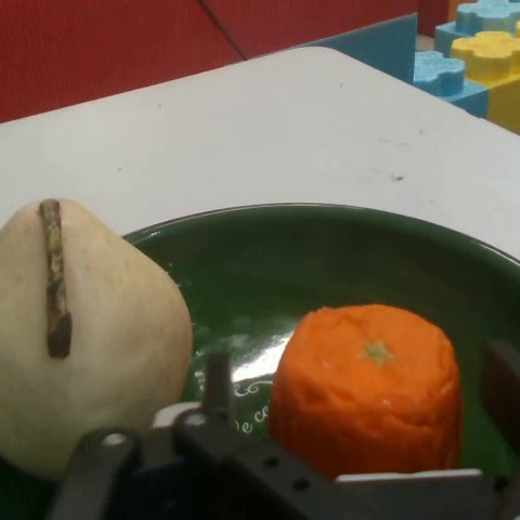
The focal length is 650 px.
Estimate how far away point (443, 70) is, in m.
1.028
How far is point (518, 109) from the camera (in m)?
1.104
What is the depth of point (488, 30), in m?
1.222
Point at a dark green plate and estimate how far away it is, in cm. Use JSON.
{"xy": [321, 254], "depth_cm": 28.3}
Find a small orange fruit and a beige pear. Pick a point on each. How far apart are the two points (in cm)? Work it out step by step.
Small orange fruit: at (364, 395), depth: about 17.2 cm
Beige pear: at (62, 336), depth: about 16.9 cm
Difference across the image: about 8.0 cm
Depth difference = 17.2 - 16.9 = 0.3 cm
Straight-line distance = sqrt(difference across the image^2 + depth difference^2) = sqrt(8.0^2 + 0.3^2) = 8.0 cm
